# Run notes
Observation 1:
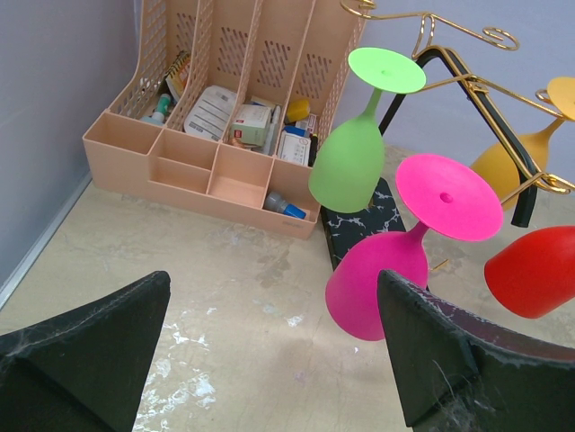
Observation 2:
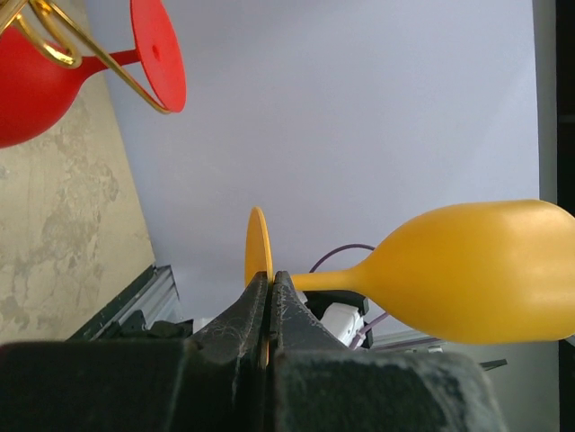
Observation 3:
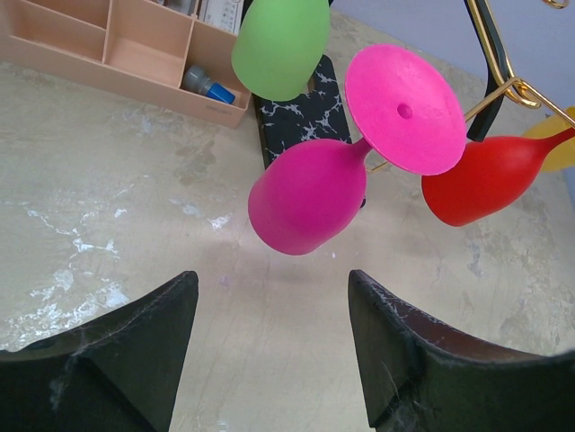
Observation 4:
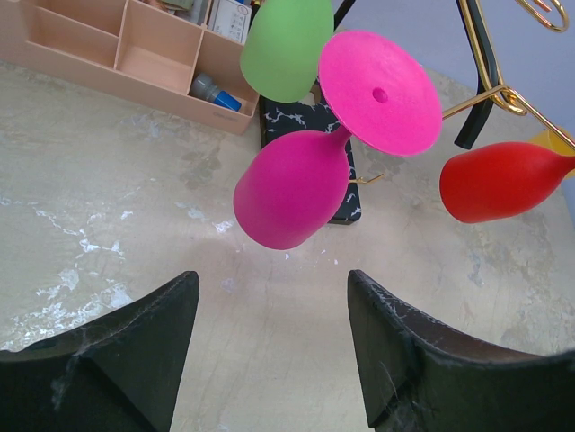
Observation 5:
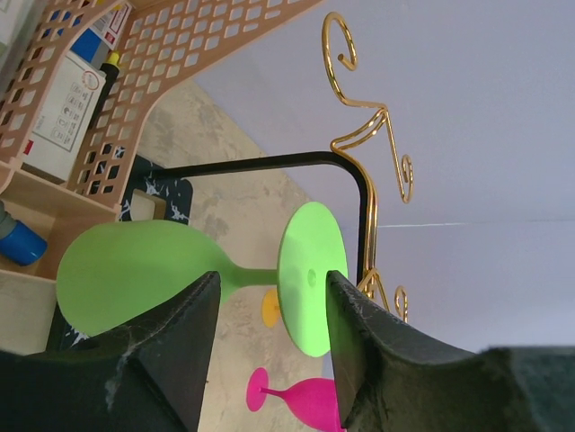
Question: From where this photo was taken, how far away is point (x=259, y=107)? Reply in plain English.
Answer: From the lens, point (x=259, y=107) is about 22.5 inches away.

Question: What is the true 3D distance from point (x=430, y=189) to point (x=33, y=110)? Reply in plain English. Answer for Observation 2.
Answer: The estimated distance from point (x=33, y=110) to point (x=430, y=189) is 29.5 inches.

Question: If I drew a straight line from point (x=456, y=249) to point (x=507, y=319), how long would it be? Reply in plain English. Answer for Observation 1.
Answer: The distance from point (x=456, y=249) to point (x=507, y=319) is 5.4 inches.

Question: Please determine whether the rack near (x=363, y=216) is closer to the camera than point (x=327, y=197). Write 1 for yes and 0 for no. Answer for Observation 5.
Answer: 1

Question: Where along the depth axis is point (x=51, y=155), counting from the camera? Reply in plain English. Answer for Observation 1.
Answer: Along the camera's viewing axis, point (x=51, y=155) is 18.4 inches out.

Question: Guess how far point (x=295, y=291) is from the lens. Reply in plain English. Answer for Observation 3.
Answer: The camera is separated from point (x=295, y=291) by 16.8 inches.

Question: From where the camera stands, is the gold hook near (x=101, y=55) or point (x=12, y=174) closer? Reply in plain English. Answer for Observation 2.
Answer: Between the gold hook near (x=101, y=55) and point (x=12, y=174), the one closer to the camera is the gold hook near (x=101, y=55).

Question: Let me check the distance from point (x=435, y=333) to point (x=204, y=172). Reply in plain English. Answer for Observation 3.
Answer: The vector from point (x=435, y=333) to point (x=204, y=172) has a length of 15.0 inches.

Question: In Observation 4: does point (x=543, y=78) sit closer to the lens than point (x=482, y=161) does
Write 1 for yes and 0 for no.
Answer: 0

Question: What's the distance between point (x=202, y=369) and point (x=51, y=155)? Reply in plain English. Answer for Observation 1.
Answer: A straight line from point (x=202, y=369) to point (x=51, y=155) would be 13.7 inches long.

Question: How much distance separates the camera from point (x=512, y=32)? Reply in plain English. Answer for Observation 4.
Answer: The distance from the camera to point (x=512, y=32) is 26.3 inches.

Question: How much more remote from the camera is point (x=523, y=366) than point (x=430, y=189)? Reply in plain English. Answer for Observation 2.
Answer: Measured from the camera, point (x=523, y=366) sits behind point (x=430, y=189) by 49.4 inches.

